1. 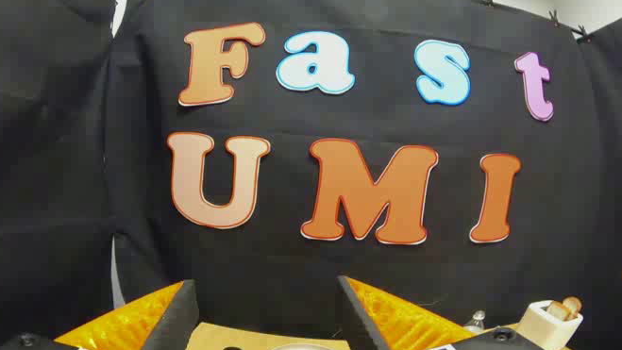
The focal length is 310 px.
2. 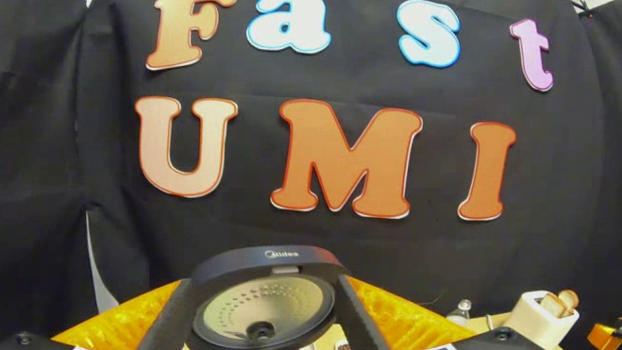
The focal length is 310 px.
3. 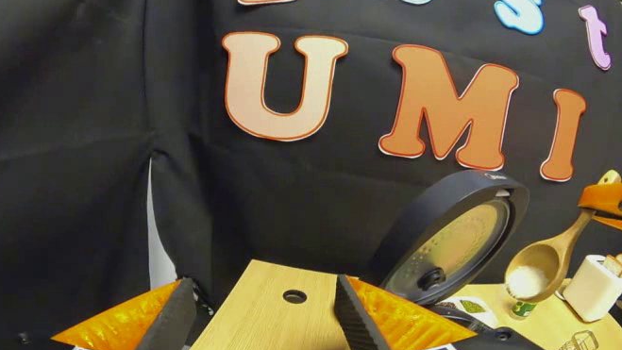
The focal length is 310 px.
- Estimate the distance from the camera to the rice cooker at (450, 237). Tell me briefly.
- Maybe 344 mm.
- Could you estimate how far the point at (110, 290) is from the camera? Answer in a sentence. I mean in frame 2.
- The point at (110, 290) sits about 901 mm away.
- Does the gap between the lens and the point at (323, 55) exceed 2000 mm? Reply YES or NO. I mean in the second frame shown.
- NO.
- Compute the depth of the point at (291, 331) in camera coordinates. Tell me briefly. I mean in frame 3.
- 542 mm.
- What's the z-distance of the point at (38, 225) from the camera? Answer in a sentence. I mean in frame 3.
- It's 432 mm away.
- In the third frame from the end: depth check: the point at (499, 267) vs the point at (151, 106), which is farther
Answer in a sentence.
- The point at (151, 106) sits farther back.
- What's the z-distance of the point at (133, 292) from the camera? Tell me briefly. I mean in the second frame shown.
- Around 954 mm.
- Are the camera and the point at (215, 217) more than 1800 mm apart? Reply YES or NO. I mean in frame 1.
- NO.
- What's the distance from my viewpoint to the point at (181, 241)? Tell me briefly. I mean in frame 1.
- Approximately 888 mm.
